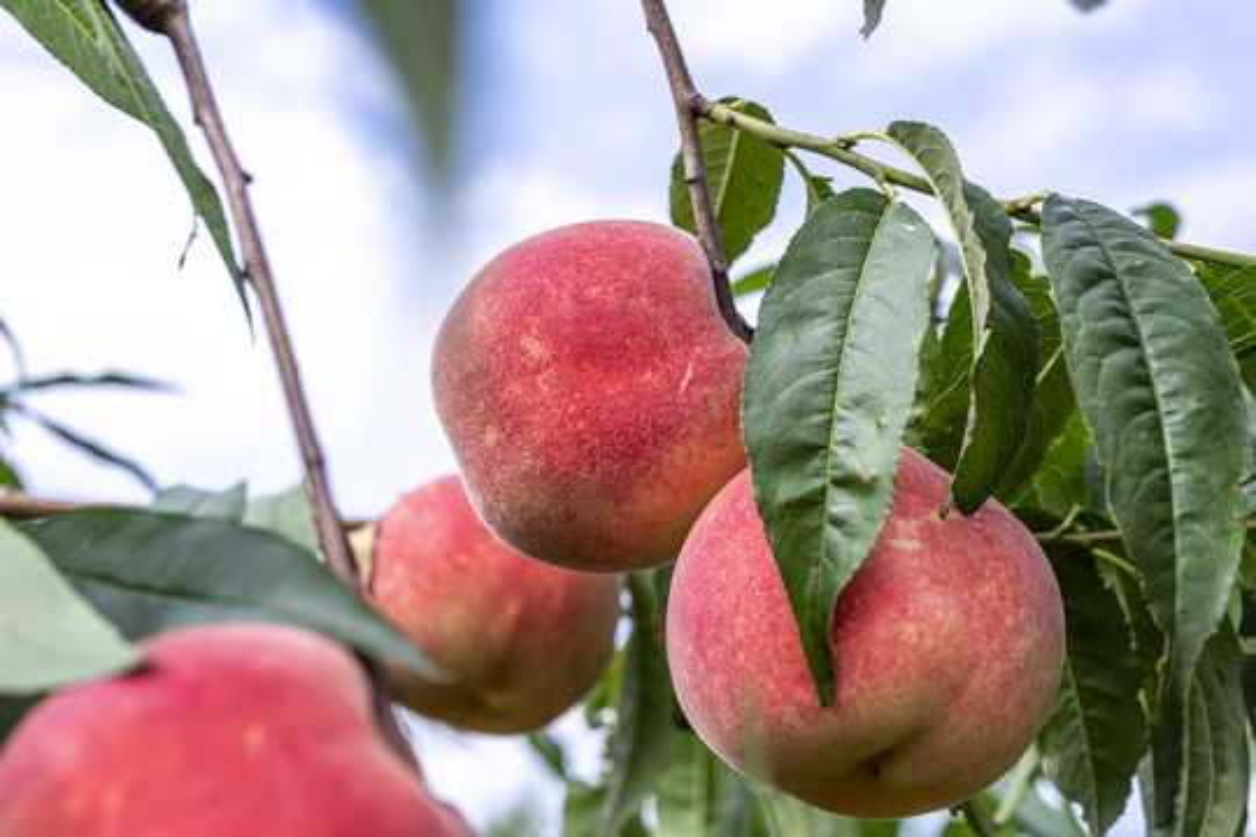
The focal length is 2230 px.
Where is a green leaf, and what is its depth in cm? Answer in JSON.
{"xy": [836, 398], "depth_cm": 43.7}
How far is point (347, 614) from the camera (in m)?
0.330
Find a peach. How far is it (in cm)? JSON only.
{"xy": [891, 654], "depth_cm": 44.0}
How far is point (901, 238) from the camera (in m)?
0.462
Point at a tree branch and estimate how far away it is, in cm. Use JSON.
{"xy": [263, 294], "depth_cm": 38.6}
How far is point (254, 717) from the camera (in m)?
0.319
